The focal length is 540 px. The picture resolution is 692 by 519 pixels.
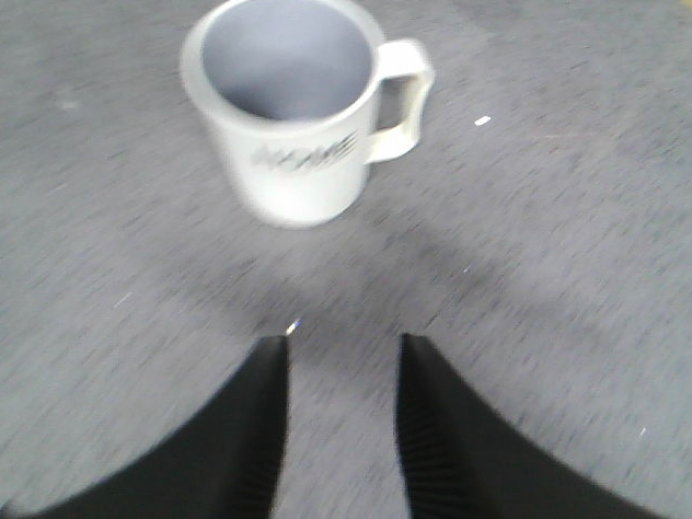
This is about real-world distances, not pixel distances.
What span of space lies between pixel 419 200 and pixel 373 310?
0.231 feet

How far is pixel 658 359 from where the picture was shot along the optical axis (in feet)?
0.91

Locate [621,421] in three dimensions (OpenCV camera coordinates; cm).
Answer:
(13.2, 7.7, 26.4)

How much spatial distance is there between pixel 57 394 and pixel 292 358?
11.3 cm

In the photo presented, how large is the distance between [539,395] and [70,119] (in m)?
0.31

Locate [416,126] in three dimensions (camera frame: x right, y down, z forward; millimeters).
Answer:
(40, -75, 303)

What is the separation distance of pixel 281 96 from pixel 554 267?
0.17 metres

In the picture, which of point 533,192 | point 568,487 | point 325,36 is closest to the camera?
point 568,487

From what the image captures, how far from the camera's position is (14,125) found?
322 millimetres

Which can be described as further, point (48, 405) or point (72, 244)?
point (72, 244)

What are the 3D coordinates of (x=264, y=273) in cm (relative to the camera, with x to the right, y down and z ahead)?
(-4.3, 0.7, 28.7)

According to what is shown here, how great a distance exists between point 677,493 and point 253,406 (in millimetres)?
252

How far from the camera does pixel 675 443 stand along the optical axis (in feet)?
0.86

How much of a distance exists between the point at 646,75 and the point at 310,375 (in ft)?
0.93

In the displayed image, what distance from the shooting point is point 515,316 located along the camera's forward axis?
282 millimetres

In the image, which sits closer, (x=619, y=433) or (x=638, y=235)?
(x=619, y=433)

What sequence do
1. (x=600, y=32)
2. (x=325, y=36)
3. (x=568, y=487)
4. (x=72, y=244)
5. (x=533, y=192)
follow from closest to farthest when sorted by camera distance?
(x=568, y=487) → (x=325, y=36) → (x=72, y=244) → (x=533, y=192) → (x=600, y=32)

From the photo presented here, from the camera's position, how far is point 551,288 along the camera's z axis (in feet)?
0.95

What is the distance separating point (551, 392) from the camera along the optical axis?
269mm

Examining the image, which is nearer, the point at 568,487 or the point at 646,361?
the point at 568,487

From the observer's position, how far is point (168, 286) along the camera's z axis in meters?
0.28

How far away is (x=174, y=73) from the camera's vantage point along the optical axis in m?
0.34

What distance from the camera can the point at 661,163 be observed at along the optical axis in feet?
1.05
